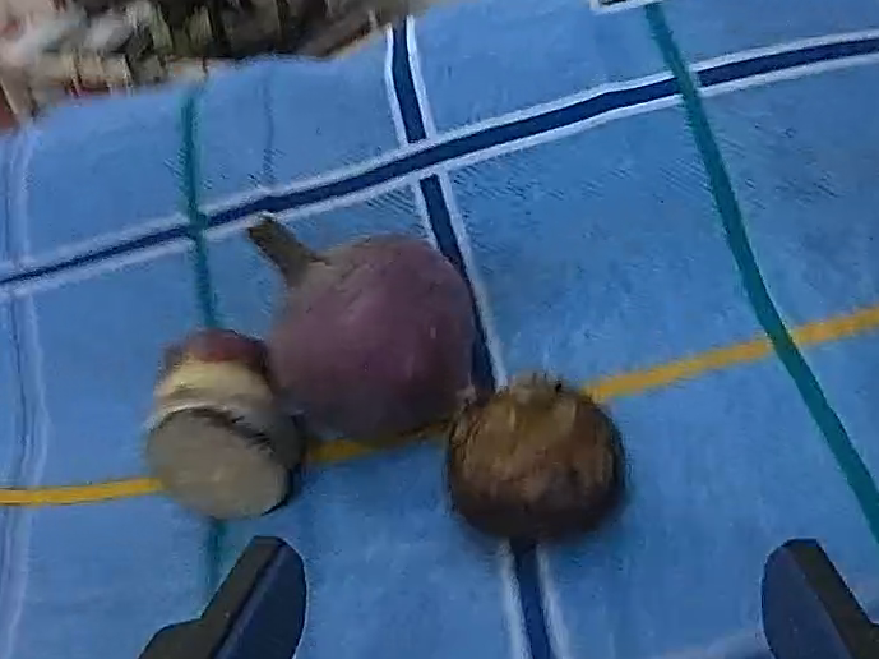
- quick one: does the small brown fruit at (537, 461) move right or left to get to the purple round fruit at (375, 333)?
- left
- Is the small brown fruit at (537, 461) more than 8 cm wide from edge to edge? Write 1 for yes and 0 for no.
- 0
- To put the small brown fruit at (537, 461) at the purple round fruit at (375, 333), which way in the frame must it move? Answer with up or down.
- up
